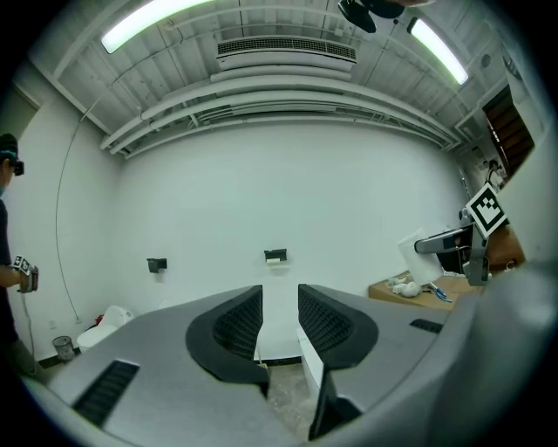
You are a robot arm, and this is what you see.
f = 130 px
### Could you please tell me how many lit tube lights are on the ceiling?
Two

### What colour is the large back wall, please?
White

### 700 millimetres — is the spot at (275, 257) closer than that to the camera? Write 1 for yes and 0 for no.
0

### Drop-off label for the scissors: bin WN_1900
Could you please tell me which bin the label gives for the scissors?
The label gives bin WN_1900 for the scissors.

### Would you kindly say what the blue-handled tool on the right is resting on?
A brown cardboard-like surface

